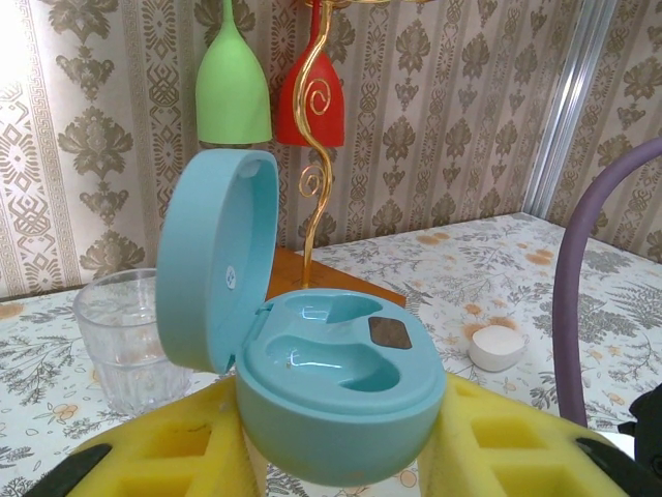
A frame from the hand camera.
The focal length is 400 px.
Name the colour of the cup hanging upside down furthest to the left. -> Light green
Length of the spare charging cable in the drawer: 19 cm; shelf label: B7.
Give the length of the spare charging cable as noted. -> The spare charging cable is noted as 19 cm long.
Estimate the camera's range to the surface at [365, 447]. A rough figure will do. -> From where the picture was taken, the surface at [365, 447] is about 0.06 metres away.
How far into the scene is the surface at [303, 106], counting from the camera? A rough figure will do. -> Measured from the camera, the surface at [303, 106] is 0.38 metres away.
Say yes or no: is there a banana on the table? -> No
Please compare the surface at [464, 467] and the white round case at pixel [497, 347] and say which is nearer to the camera. -> Looking at the surface at [464, 467] and the white round case at pixel [497, 347], what sits nearer the lens is the surface at [464, 467].
please estimate depth for the surface at [525, 239]
A rough figure will do. -> The camera sees the surface at [525, 239] at a depth of 0.74 metres.
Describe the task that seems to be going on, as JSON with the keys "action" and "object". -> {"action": "holding with the gripper", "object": "open teal case"}
